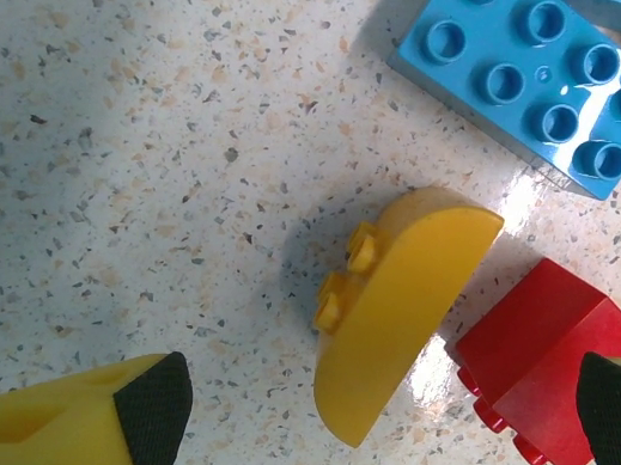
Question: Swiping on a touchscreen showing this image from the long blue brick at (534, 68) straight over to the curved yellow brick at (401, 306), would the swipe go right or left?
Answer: left

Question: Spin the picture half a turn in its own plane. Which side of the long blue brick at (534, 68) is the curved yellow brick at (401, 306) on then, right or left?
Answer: right

